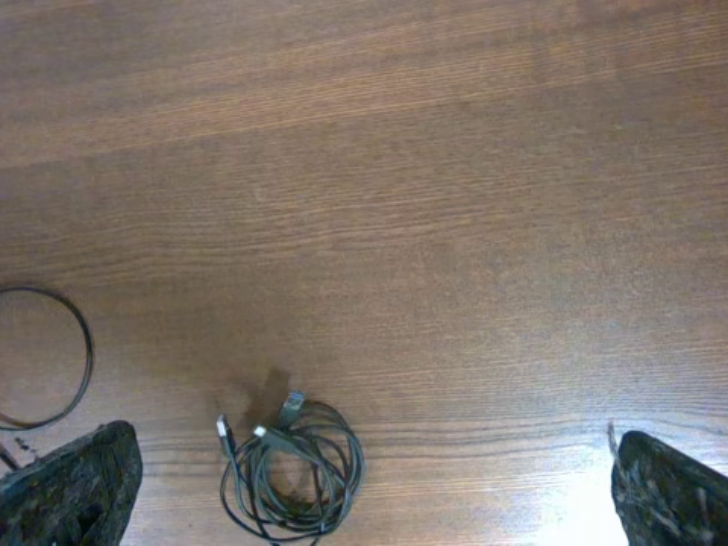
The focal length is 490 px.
Question: What's the distance to pixel 658,176 from the camera position?
A: 153 centimeters
B: 36 centimeters
C: 17 centimeters
D: 74 centimeters
Answer: B: 36 centimeters

Question: Say the depth of pixel 719,349.
A: 23 centimeters
B: 56 centimeters
C: 36 centimeters
Answer: C: 36 centimeters

Question: For my depth test, please say which of pixel 210,228 and pixel 116,492 is the farther object.
A: pixel 210,228
B: pixel 116,492
Answer: A: pixel 210,228

